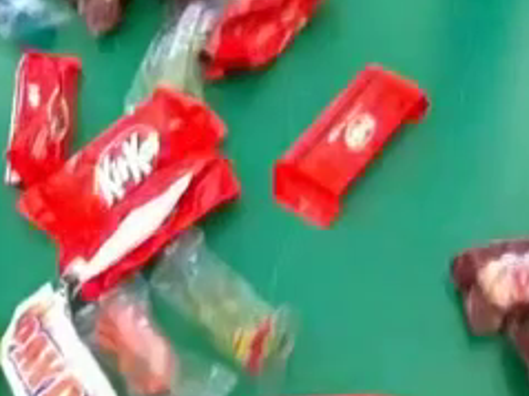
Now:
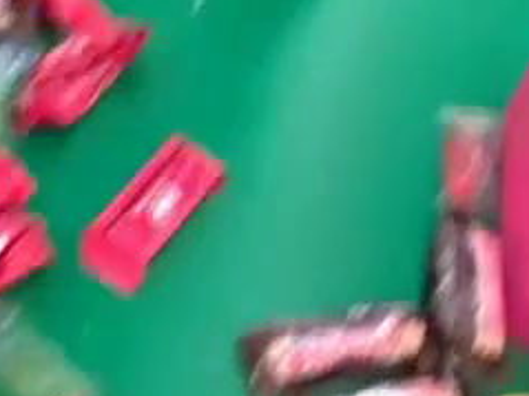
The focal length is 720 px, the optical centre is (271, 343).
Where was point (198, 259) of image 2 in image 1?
[397, 186]
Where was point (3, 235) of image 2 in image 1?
[189, 173]
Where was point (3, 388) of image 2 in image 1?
[187, 319]
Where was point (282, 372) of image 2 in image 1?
[501, 298]
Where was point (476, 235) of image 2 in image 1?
out of view
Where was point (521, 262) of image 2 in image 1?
out of view
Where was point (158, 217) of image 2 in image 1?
[353, 145]
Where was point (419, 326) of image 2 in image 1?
out of view
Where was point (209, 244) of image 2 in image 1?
[410, 170]
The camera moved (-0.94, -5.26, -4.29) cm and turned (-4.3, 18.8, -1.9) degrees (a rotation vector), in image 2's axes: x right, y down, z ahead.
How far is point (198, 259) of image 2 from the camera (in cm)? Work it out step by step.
In image 1: (397, 186)
Lens distortion: small
Without the rotation = (397, 186) rotated by (4.3, -18.8, 1.9) degrees = (165, 129)
Parallax in y = 129 - 259 = -130 px
Pixels from centre = 129 - 343 = -214 px
Depth = (focal length * move down - pixels from centre * move ahead) / parallax = (720 * (-5.26) - (-214) * (-4.29)) / (-130) = (-3787.2 - 918.06) / (-130) = -4705.26 / (-130) = 36.2 cm
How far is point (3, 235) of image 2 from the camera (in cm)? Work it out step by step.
In image 1: (189, 173)
Lens distortion: small
Without the rotation = (189, 173) rotated by (4.3, -18.8, 1.9) degrees = (-67, 87)
Parallax in y = 87 - 235 = -148 px
Pixels from centre = 87 - 343 = -256 px
Depth = (focal length * move down - pixels from centre * move ahead) / parallax = (720 * (-5.26) - (-256) * (-4.29)) / (-148) = (-3787.2 - 1098.24) / (-148) = -4885.44 / (-148) = 33.0 cm
